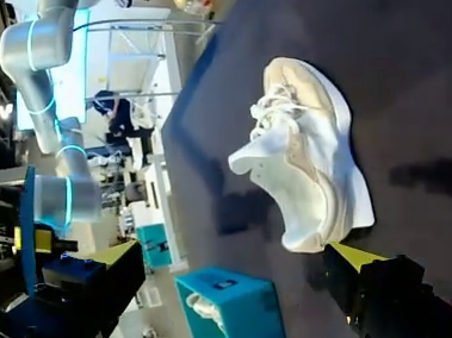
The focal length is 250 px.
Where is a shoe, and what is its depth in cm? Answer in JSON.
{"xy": [296, 157], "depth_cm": 27.7}
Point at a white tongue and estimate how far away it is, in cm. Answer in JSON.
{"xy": [268, 144], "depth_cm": 27.5}
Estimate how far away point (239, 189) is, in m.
0.600
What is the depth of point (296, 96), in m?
0.326
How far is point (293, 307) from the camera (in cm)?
44.5
